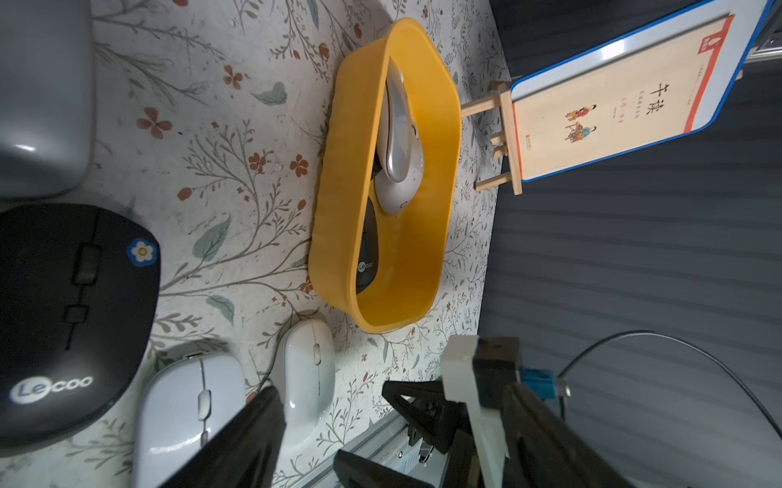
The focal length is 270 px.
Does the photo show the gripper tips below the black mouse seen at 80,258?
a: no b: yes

b: yes

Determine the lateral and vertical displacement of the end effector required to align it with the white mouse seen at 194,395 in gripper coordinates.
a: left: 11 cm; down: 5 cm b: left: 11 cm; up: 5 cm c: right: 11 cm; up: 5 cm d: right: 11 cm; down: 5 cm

a: left: 11 cm; down: 5 cm

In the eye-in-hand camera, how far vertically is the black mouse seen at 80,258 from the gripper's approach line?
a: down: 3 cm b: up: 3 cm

b: up: 3 cm

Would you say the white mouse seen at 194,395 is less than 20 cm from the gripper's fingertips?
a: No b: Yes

b: Yes

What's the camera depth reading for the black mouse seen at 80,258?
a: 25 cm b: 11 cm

b: 11 cm

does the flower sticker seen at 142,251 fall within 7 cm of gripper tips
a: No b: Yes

a: No

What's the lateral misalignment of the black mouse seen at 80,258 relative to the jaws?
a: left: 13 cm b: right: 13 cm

a: left: 13 cm

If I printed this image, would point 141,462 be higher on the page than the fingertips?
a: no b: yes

a: no

